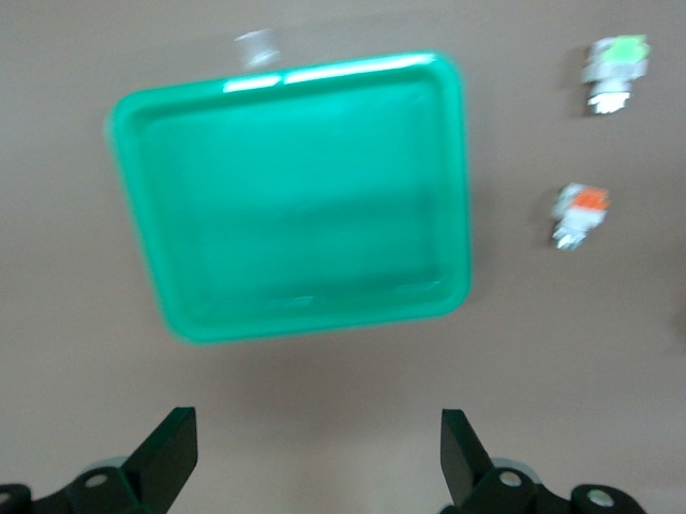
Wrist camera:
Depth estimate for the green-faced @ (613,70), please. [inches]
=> 15.0
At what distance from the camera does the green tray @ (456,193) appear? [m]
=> 0.407
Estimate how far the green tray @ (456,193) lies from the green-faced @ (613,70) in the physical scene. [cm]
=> 18.0
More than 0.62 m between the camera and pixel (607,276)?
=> No
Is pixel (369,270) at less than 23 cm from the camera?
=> No
